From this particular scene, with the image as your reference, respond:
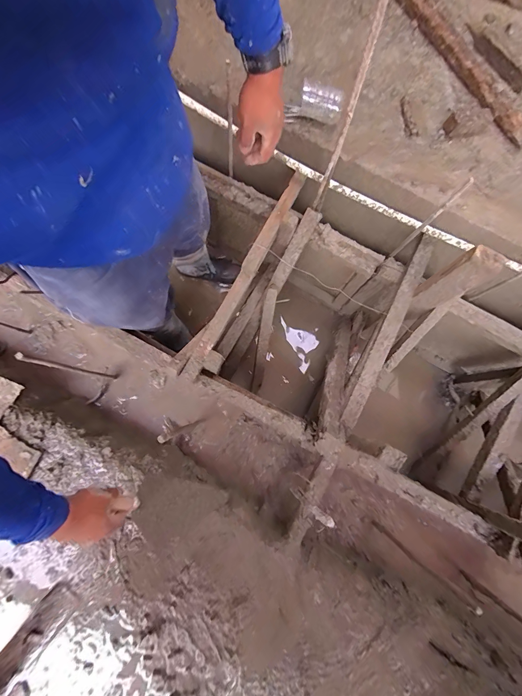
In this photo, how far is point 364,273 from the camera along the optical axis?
1.01 m

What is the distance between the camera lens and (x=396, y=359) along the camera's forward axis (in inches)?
39.46

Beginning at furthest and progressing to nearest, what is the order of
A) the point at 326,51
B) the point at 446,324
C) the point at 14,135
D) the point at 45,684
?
the point at 446,324 > the point at 326,51 > the point at 45,684 > the point at 14,135

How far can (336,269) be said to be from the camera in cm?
105.2

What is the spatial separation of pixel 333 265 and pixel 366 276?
0.12 metres

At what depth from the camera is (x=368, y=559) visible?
85.6 cm

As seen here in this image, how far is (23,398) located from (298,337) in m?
1.01

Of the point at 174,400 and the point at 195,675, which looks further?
the point at 174,400

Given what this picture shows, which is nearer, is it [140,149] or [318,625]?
[140,149]

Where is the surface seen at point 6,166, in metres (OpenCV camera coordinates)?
(-0.158, -0.113, 0.191)

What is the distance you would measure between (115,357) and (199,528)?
1.758 feet

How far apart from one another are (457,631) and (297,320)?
108.8 cm

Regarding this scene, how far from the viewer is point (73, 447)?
75.1cm

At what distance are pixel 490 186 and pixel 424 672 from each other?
4.012 ft

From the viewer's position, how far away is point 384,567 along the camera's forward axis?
2.798 feet

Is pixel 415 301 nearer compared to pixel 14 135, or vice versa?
pixel 14 135

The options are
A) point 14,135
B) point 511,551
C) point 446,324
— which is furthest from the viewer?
point 446,324

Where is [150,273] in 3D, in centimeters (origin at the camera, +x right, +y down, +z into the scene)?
(-23.5, -15.8, 65.1)

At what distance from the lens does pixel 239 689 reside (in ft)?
2.17

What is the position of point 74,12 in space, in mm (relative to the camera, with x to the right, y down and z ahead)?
(-99, -179, 164)

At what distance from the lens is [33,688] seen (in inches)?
24.94

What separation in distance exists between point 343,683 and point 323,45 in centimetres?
167.5

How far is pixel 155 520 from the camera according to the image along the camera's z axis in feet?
2.09
